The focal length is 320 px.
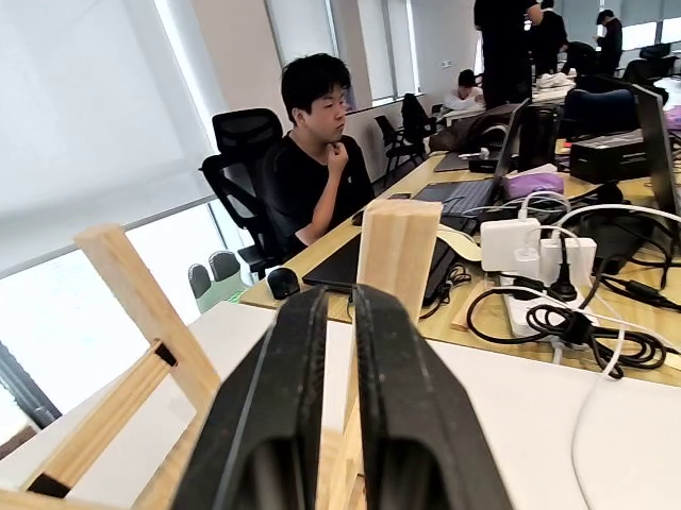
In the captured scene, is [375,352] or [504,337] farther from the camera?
[504,337]

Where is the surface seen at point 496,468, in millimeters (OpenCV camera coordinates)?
(26, 31, 53)

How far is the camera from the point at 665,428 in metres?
0.251

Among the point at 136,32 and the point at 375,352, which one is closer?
the point at 375,352

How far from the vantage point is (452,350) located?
36.9cm

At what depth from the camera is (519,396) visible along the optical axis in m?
0.303

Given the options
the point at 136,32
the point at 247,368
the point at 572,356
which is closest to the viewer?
the point at 247,368

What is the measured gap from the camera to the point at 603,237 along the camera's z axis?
482mm

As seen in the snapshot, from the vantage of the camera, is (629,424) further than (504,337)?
No

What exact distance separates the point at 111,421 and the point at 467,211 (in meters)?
0.655

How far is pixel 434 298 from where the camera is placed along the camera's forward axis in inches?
18.08

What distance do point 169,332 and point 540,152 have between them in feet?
2.962

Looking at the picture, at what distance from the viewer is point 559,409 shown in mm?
284

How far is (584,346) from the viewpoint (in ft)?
1.084

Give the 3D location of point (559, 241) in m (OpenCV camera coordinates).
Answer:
(0.270, -0.042, 0.399)

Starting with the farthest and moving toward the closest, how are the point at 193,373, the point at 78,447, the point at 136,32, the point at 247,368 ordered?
the point at 136,32 → the point at 193,373 → the point at 78,447 → the point at 247,368

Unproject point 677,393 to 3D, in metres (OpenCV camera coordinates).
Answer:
(0.291, 0.102, 0.272)

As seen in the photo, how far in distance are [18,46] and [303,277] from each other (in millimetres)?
1335

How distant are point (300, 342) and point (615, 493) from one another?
29.2cm

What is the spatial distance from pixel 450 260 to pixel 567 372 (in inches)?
9.36

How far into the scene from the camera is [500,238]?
0.456m

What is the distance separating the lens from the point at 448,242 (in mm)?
552

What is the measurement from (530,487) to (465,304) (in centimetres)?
22.9
